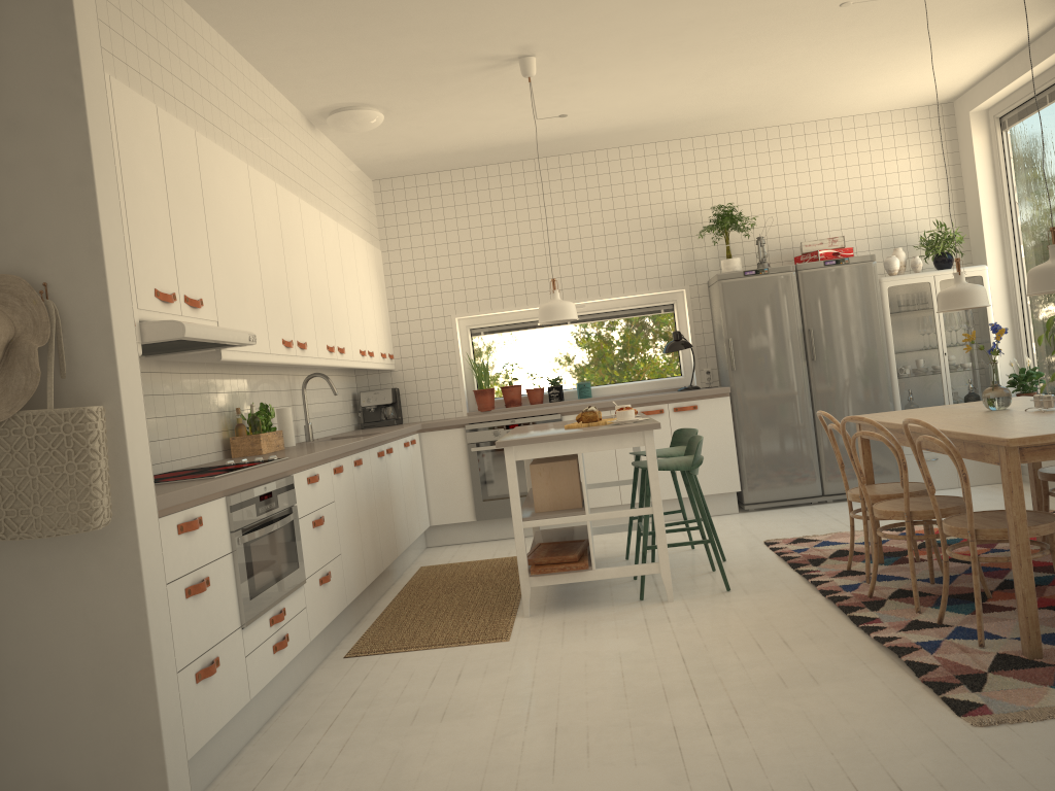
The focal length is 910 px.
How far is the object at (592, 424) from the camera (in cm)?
486.7
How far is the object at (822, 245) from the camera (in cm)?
685.9
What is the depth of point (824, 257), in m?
6.815
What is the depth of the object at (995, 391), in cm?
404.7
